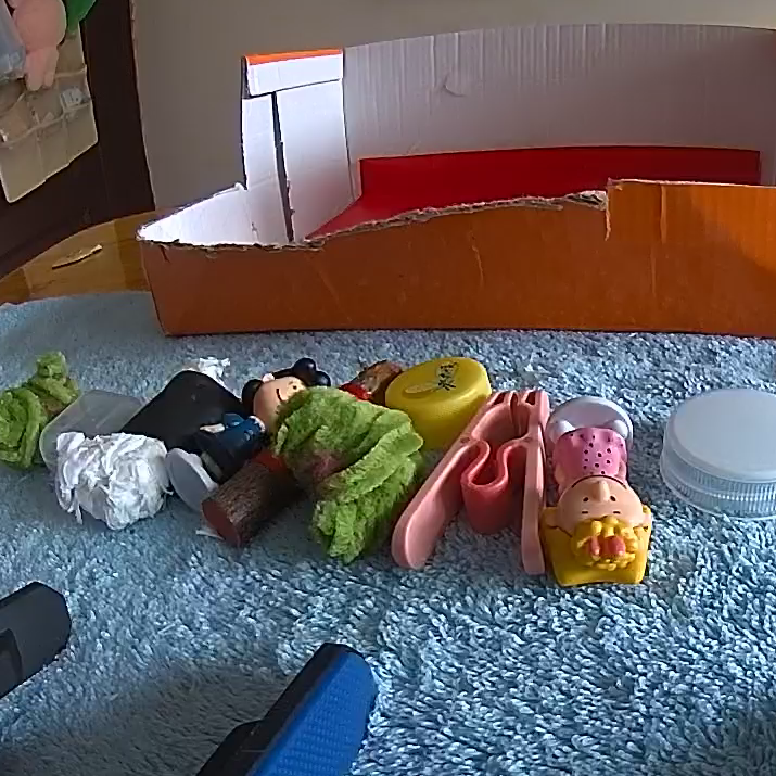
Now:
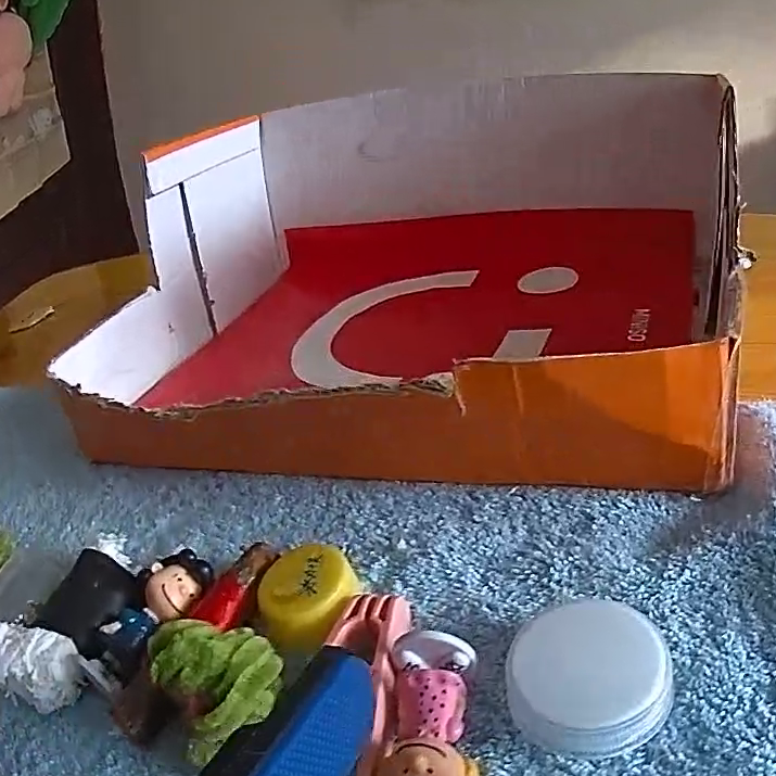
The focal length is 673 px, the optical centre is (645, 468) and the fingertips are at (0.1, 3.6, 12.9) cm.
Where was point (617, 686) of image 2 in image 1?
out of view
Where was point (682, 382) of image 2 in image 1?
out of view
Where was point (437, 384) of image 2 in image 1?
[593, 198]
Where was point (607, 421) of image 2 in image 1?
[737, 255]
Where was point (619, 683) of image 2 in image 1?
out of view
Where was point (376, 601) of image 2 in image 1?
[519, 394]
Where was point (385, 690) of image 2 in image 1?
[542, 456]
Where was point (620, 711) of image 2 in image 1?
out of view
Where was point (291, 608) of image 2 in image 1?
[426, 401]
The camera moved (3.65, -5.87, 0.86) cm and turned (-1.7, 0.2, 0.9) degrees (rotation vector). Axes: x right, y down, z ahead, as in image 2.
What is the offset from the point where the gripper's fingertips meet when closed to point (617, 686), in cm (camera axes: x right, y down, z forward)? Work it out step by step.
Match in image 1: out of view, so can't triangulate
Depth by eye: about 14.4 cm
Right of the camera: about -0.6 cm
Down from the camera: about 4.9 cm
From the fingertips = (right, down, depth) - fingertips = (-0.6, 4.9, 14.4) - (0.1, 3.6, 12.9) = (-0.7, 1.3, 1.5) cm
Between the fingers? maybe
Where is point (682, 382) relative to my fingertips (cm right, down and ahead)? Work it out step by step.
Match in image 1: out of view, so can't triangulate
Depth by eye: about 18.1 cm
Right of the camera = (x - centre x) * depth / focal length = (682 - 645) * 18.1 / 673 = 1.0 cm
Down from the camera = (y - centre y) * depth / focal length = (382 - 468) * 18.1 / 673 = -2.3 cm
From the fingertips = (right, down, depth) - fingertips = (1.0, -2.3, 18.1) - (0.1, 3.6, 12.9) = (0.9, -5.9, 5.2) cm
Between the fingers? no
